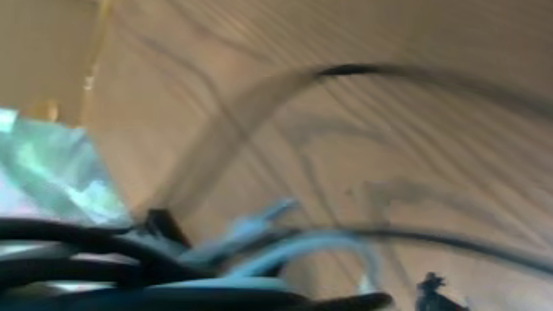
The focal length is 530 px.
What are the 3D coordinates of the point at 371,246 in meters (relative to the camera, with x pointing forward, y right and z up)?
(0.348, 0.058, -0.057)

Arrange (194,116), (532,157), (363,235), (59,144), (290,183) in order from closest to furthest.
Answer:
(532,157)
(363,235)
(290,183)
(194,116)
(59,144)

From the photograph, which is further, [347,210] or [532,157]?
[347,210]

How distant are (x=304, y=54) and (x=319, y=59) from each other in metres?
0.02

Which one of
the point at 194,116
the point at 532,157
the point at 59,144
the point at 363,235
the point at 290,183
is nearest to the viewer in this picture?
the point at 532,157

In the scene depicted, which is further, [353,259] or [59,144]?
[59,144]

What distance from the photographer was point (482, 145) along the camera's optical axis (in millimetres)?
299

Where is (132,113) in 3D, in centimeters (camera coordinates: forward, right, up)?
(66.3, -18.6, 5.5)

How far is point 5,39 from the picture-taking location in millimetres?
719

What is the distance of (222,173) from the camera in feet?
1.60

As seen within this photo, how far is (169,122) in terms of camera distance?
1.894 ft

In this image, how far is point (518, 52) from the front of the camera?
0.949ft

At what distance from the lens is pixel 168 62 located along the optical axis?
0.59 m

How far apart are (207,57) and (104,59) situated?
1.006 feet

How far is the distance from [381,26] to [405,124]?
6.9 centimetres

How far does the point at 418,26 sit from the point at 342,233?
0.14m

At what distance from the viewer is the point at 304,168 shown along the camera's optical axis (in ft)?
1.32

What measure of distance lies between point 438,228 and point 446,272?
24 millimetres

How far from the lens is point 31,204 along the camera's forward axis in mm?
878

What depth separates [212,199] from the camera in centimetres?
49.7

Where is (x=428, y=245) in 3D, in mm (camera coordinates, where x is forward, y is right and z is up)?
(318, 83, -51)

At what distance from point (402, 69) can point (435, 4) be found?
4.1 cm
